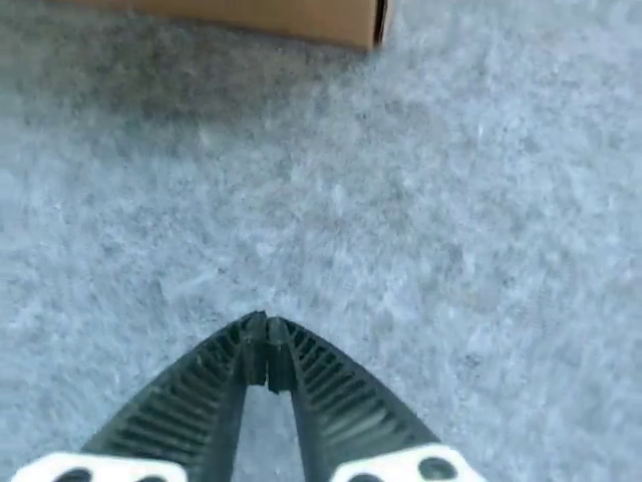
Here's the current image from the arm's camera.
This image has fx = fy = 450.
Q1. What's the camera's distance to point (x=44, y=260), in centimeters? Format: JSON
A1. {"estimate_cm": 15.4}

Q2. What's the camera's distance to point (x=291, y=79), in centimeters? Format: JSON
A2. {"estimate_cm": 15.9}

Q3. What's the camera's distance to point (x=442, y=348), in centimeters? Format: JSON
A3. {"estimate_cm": 13.5}

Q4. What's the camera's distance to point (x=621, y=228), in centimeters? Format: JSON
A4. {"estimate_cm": 13.7}

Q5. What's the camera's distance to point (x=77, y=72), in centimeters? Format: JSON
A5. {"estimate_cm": 17.3}

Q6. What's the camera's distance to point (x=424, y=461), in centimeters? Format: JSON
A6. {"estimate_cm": 7.6}

